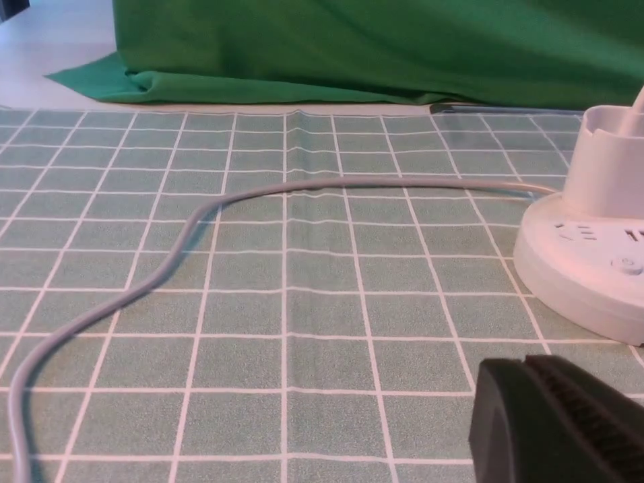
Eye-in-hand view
i need the depth for the spot at pixel (611,48)
A. 128 millimetres
B. 272 millimetres
C. 579 millimetres
C.
In this image, which is closer: the spot at pixel (87,387) or the spot at pixel (349,65)?
A. the spot at pixel (87,387)
B. the spot at pixel (349,65)
A.
What distance separates the spot at pixel (516,71) from the camera?
A. 588 millimetres
B. 882 millimetres
C. 391 millimetres
A.
